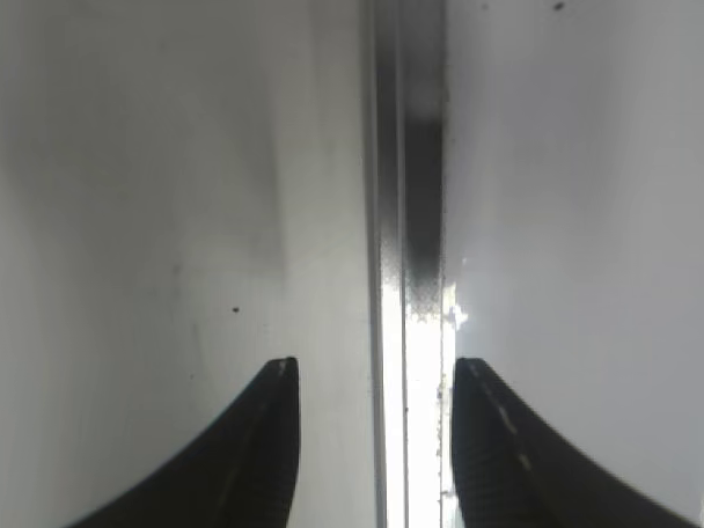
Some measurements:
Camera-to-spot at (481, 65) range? Roughly 5 inches
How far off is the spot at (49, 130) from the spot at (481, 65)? Roughly 4 inches
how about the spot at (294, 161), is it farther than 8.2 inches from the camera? No
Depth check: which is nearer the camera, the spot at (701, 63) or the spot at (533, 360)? The spot at (701, 63)
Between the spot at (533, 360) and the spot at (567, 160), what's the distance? Roughly 2 inches
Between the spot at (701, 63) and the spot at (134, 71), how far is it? Roughly 5 inches
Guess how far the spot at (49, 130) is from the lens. Roughly 6 inches
